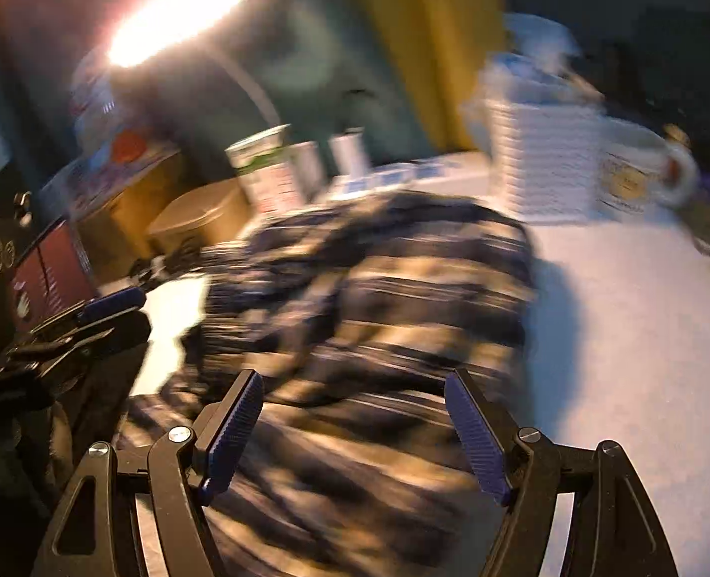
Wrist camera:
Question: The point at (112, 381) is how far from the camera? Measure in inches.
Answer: Approximately 9.0 inches

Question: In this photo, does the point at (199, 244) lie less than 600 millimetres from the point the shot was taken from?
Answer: Yes

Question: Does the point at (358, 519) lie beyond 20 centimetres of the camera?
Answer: No

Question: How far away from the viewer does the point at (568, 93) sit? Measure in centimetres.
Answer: Approximately 16.3 centimetres

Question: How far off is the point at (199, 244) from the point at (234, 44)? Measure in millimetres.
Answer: Approximately 262 millimetres

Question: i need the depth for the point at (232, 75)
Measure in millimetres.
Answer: Approximately 289 millimetres

